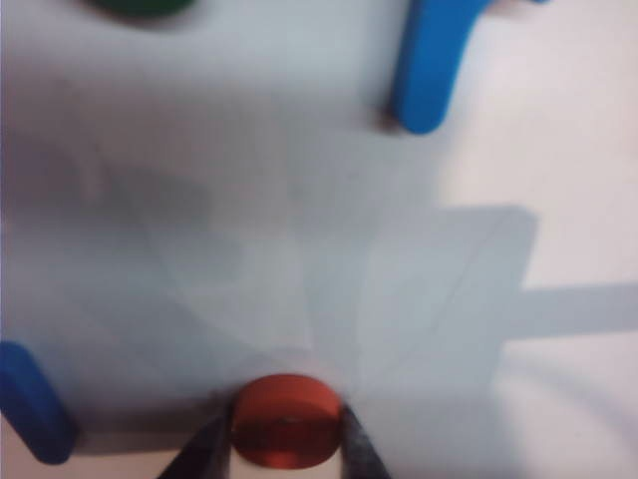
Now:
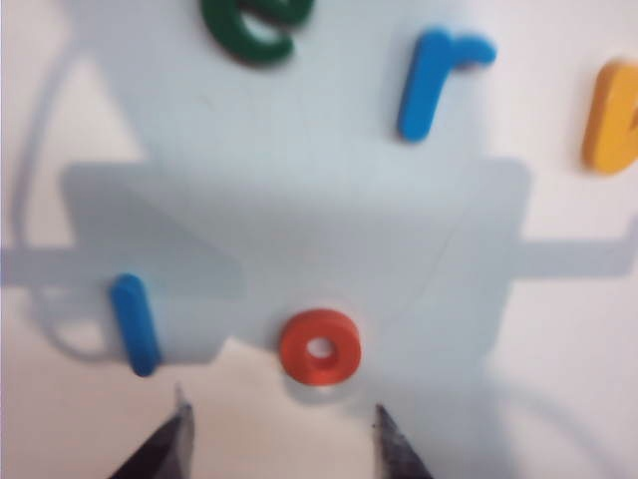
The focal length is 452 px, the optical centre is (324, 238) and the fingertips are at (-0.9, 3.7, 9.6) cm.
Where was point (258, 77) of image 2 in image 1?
[152, 37]
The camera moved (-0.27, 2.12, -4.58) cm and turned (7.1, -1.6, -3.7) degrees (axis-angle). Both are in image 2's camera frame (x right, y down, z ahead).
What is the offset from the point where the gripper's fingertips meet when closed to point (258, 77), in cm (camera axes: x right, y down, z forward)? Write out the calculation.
In image 1: (152, 37)
Lens distortion: small
Without the rotation = (152, 37) rotated by (-7.1, 1.6, 3.7) degrees = (185, 93)
Disparity in x = 185 - 258 = -73 px
Pixels from centre = 185 - 324 = -139 px
Depth = (focal length * move right - pixels from centre * move ahead) / disparity = (452 * (-0.27) - (-139) * (-4.58)) / (-73) = (-122.04 - 636.62) / (-73) = -758.66 / (-73) = 10.4 cm
Right of the camera = (x - centre x) * depth / focal length = (258 - 324) * 10.4 / 452 = -1.5 cm
Down from the camera = (y - centre y) * depth / focal length = (77 - 238) * 10.4 / 452 = -3.7 cm
From the fingertips = (right, down, depth) - fingertips = (-1.5, -3.7, 10.4) - (-0.9, 3.7, 9.6) = (-0.6, -7.4, 0.8) cm
If I closed now, would that point be between the fingertips? no
